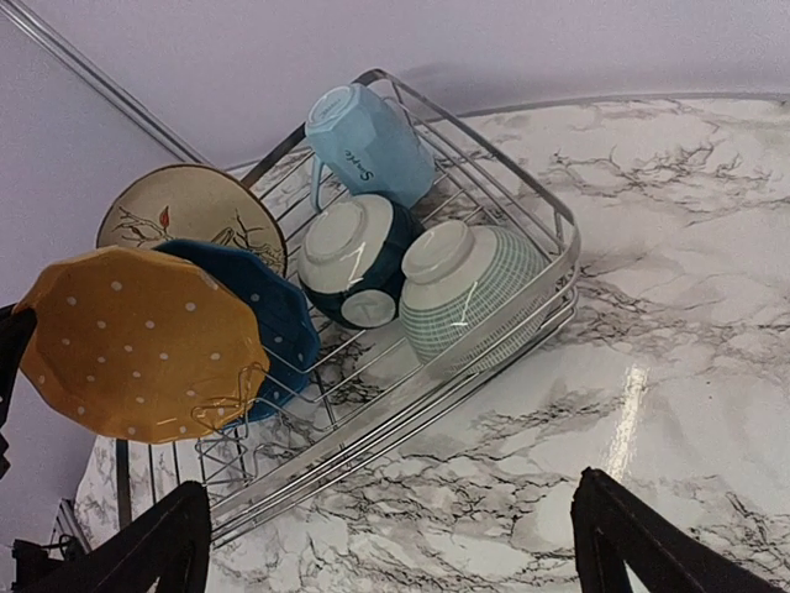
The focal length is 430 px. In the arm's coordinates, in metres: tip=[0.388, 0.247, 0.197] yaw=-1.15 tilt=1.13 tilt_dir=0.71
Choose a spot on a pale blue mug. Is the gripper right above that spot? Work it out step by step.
Pale blue mug: at (368, 145)
Going straight down, the gripper lands at: (542, 520)
Gap right in the image ≈ -0.059 m
Gap up in the image ≈ 0.271 m
Image right, in the arm's axes = (cos(yaw), sin(yaw)) = (cos(-1.15), sin(-1.15)) = (0.408, -0.913)
Image up, in the arm's axes = (-sin(yaw), cos(yaw)) = (0.913, 0.408)
Move = gap right · image right + gap up · image up = -0.059 · (0.408, -0.913) + 0.271 · (0.913, 0.408) = (0.223, 0.164) m
Goal = tip + move = (0.388, 0.247) + (0.223, 0.164) = (0.611, 0.411) m
Length of the move = √(0.223² + 0.164²) = 0.277 m
Lined up (within 0.02 m)? 0.277 ≥ 0.02, so no
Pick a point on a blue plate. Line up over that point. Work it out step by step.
Blue plate: at (278, 303)
Going straight down, the gripper lands at: (542, 520)
Gap right in the image ≈ -0.148 m
Gap up in the image ≈ 0.159 m
Image right, in the arm's axes = (cos(yaw), sin(yaw)) = (cos(-1.15), sin(-1.15)) = (0.408, -0.913)
Image up, in the arm's axes = (-sin(yaw), cos(yaw)) = (0.913, 0.408)
Move = gap right · image right + gap up · image up = -0.148 · (0.408, -0.913) + 0.159 · (0.913, 0.408) = (0.085, 0.200) m
Goal = tip + move = (0.388, 0.247) + (0.085, 0.200) = (0.473, 0.447) m
Length of the move = √(0.085² + 0.200²) = 0.217 m
Lined up before the move (within 0.02 m)? 0.217 ≥ 0.02, so no
